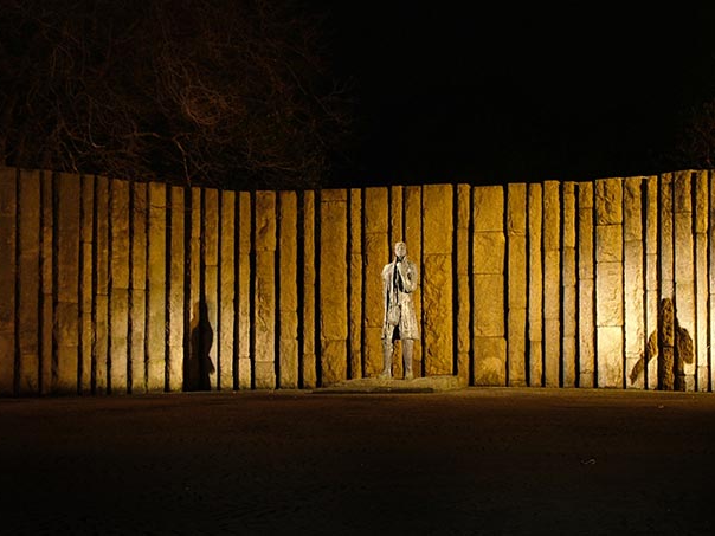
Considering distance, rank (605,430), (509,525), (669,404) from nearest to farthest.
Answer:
(509,525)
(605,430)
(669,404)

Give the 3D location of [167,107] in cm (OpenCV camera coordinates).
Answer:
(-333, -282, 2013)

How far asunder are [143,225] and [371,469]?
35.5 feet

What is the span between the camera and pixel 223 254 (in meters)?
18.5

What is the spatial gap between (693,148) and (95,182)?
11.0 m

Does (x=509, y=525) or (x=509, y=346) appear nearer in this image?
(x=509, y=525)

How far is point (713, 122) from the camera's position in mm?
20330

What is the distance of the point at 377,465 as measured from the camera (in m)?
7.91

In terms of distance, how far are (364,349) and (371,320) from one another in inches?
18.9

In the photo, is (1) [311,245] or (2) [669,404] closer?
(2) [669,404]

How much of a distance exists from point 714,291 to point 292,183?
831 cm

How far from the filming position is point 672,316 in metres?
16.7

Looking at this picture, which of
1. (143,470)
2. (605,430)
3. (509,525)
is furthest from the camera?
(605,430)

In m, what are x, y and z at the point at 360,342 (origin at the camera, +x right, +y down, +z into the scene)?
(0.05, 1.17, 18.05)

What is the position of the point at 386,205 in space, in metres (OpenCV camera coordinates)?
(0.46, -0.99, 18.14)

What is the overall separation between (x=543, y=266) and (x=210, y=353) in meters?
5.45

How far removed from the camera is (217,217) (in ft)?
60.7

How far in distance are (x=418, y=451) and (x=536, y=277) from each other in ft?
30.2

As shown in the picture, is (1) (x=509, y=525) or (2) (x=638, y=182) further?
(2) (x=638, y=182)

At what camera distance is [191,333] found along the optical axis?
18.3 m

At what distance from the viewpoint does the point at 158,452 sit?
8.73 m

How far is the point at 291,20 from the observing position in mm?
21338

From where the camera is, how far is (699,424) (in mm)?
10602
